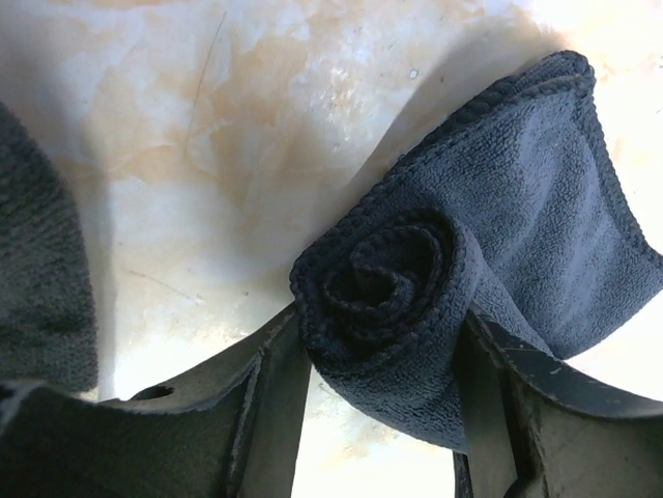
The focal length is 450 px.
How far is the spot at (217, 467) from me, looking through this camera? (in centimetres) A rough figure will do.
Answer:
7cm.
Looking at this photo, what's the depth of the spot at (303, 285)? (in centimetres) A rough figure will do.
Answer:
14cm.
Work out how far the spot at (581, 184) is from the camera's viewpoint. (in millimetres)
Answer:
154mm.
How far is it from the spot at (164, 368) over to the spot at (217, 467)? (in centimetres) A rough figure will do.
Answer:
9cm.
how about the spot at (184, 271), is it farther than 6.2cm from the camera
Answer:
Yes.
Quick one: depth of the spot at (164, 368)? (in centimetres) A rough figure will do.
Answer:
15cm.
